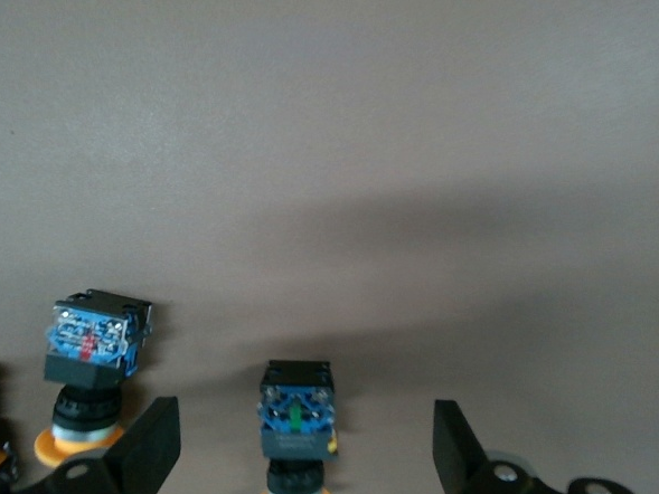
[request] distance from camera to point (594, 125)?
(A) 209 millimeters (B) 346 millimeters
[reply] (A)
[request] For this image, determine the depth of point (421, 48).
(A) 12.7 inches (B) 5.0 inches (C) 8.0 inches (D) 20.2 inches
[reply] (C)
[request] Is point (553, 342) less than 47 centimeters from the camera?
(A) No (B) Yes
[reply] (B)
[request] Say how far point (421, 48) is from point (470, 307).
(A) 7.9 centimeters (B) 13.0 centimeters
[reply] (B)
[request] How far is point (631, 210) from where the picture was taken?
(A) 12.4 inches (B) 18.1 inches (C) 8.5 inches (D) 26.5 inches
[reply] (C)
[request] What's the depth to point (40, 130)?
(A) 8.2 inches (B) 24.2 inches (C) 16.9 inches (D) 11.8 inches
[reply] (A)
